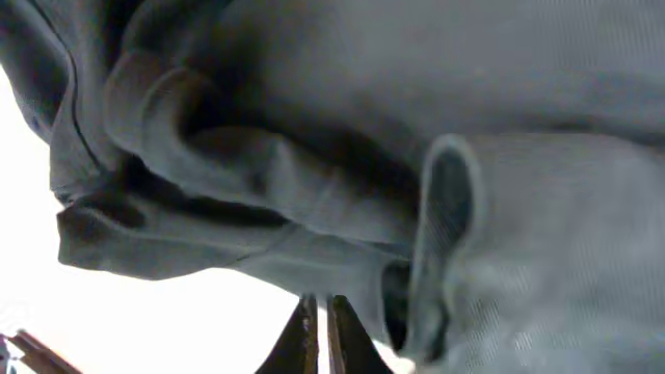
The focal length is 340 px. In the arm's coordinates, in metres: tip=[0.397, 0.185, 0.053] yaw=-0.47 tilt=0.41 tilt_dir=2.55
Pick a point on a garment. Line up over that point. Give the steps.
Garment: at (389, 152)
Spot straight below the gripper: (383, 221)
Gap right in the image ≈ 0.002 m
Gap up in the image ≈ 0.034 m
Image right, in the arm's axes = (cos(yaw), sin(yaw)) = (cos(-0.47), sin(-0.47)) = (0.892, -0.453)
Image up, in the arm's axes = (-sin(yaw), cos(yaw)) = (0.453, 0.892)
Move = gap right × image right + gap up × image up = 0.002 × (0.892, -0.453) + 0.034 × (0.453, 0.892) = (0.017, 0.029) m
Goal = tip + move = (0.397, 0.185) + (0.017, 0.029) = (0.414, 0.214) m
Length of the move = √(0.017² + 0.029²) = 0.034 m
Lined up before the move (within 0.02 m)? 0.034 ≥ 0.02, so no
